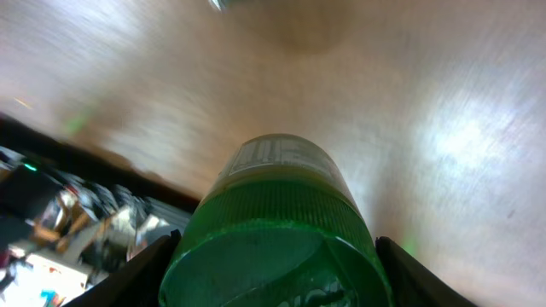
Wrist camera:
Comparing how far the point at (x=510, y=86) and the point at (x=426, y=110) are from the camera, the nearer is the point at (x=510, y=86).
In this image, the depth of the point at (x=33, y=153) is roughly 0.348 meters.
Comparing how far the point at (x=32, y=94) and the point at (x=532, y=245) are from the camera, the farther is the point at (x=32, y=94).
